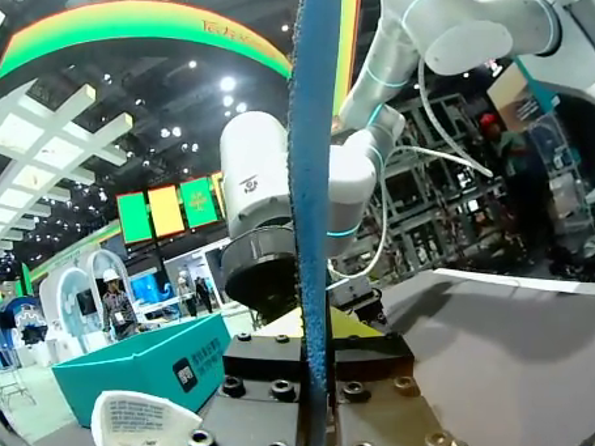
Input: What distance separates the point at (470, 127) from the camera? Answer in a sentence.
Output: The point at (470, 127) sits about 2.102 m away.
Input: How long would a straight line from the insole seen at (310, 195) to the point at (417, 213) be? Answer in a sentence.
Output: That's roughly 2.393 m.
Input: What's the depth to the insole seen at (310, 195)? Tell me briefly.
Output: Depth: 0.068 m.
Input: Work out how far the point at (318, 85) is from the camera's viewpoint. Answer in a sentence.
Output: I'd estimate 0.059 m.
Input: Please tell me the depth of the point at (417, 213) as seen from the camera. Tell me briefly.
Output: Maybe 2.229 m.
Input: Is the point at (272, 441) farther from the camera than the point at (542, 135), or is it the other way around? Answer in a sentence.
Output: The point at (542, 135) is more distant.
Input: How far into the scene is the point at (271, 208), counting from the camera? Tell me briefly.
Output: 0.258 m, roughly.
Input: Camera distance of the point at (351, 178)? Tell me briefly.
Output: About 0.337 m from the camera.
